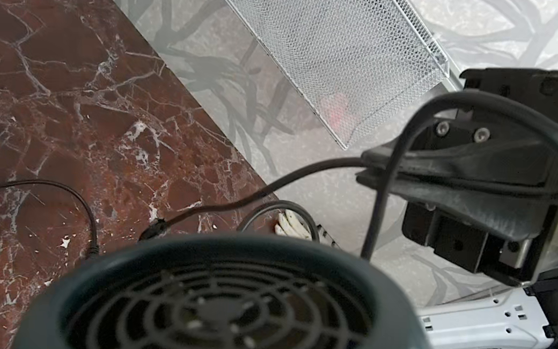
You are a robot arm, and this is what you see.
does the camera sit more than 10 inches from the point at (x=360, y=133)
Reply YES or NO.
=> YES
Is the point at (x=96, y=222) nearer than 10 inches to the camera or not? Reply YES or NO.
=> NO
i need the depth for the point at (x=44, y=173)
=> approximately 16.5 inches
Depth-wise, which is further back, the point at (x=510, y=280) or the point at (x=302, y=8)?
=> the point at (x=302, y=8)
What depth does the camera see the point at (x=154, y=40) at?
=> approximately 30.4 inches
